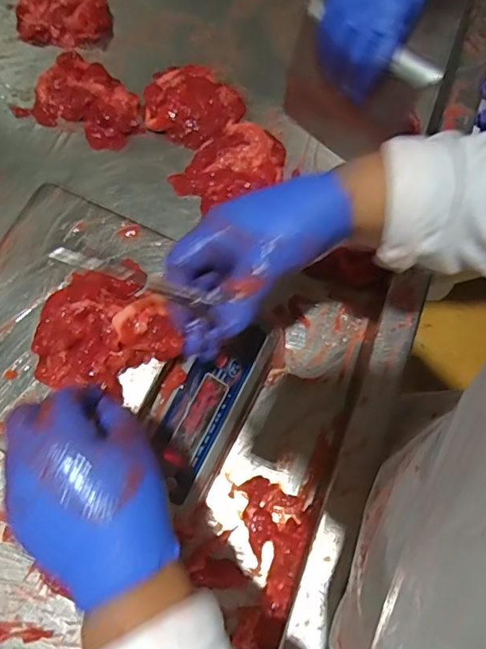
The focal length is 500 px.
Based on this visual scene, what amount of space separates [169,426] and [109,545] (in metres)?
0.182

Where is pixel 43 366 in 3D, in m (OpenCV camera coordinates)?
(-0.163, 0.035, 0.403)

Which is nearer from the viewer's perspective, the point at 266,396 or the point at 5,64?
the point at 266,396

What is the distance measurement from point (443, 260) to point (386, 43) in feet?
0.813

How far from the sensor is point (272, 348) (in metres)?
0.514

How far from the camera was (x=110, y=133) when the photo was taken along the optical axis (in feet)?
2.054

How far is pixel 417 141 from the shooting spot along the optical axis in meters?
0.357

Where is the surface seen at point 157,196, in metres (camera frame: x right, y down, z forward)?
(-0.104, -0.154, 0.611)

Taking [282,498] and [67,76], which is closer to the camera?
[282,498]

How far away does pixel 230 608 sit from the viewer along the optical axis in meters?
0.469

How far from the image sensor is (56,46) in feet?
2.243

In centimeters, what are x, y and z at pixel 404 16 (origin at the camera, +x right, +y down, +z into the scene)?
(14.9, -28.4, 48.5)

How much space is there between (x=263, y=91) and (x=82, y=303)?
1.374ft

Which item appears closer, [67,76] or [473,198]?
[473,198]

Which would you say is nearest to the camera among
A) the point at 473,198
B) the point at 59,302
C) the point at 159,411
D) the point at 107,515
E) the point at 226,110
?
the point at 107,515

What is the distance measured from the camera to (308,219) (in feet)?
1.132

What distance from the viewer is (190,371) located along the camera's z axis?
0.454 meters

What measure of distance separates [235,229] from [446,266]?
0.162 m

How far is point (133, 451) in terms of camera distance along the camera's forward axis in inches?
11.71

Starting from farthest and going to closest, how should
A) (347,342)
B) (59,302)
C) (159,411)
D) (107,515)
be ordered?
(347,342) > (159,411) > (59,302) > (107,515)

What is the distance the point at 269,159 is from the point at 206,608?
0.495m

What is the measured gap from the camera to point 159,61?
2.256 ft

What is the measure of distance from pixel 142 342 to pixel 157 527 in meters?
0.161
